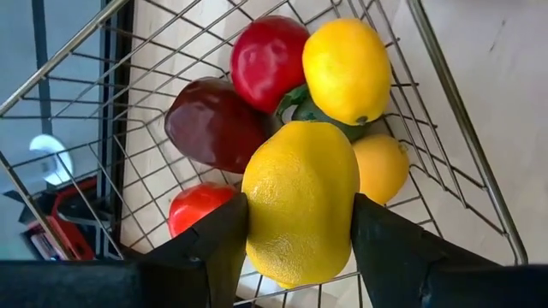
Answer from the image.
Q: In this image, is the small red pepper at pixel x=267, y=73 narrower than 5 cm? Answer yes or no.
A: no
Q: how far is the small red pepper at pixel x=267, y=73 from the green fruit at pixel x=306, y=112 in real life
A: 3.9 cm
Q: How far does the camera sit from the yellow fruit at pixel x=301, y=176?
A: 9.5 cm
